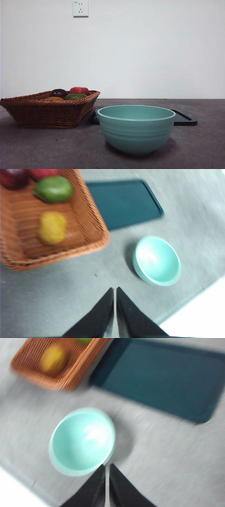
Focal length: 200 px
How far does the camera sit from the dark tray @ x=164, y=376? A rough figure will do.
around 41 cm

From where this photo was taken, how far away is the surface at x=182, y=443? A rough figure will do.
around 35 cm

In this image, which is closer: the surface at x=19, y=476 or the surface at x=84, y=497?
the surface at x=84, y=497

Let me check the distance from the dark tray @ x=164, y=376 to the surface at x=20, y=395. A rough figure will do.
around 36 cm

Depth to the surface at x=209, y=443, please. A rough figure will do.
around 34 cm

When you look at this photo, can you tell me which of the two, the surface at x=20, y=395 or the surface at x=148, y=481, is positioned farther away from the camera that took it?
the surface at x=20, y=395

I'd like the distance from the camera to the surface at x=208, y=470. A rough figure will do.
around 32 cm

